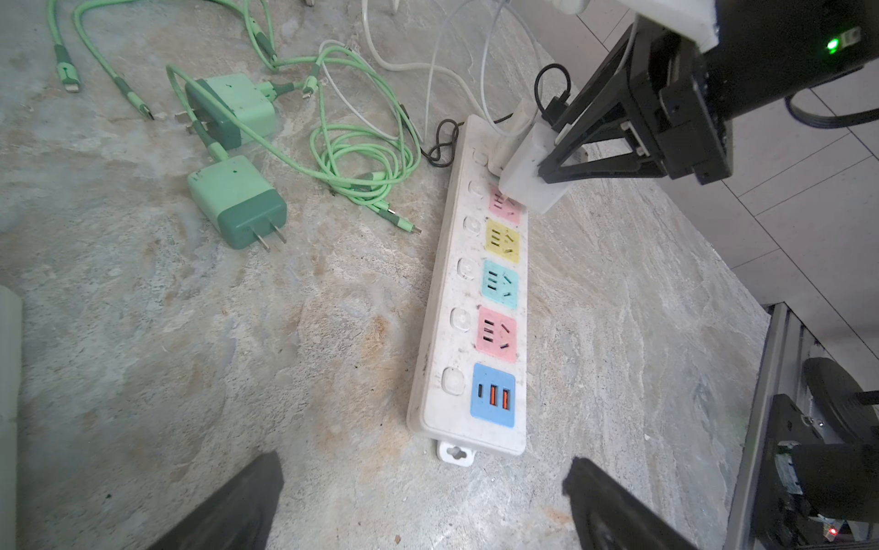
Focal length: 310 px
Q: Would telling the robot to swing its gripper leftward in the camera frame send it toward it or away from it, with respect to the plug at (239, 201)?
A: toward it
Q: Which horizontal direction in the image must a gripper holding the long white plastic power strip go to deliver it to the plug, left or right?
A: left
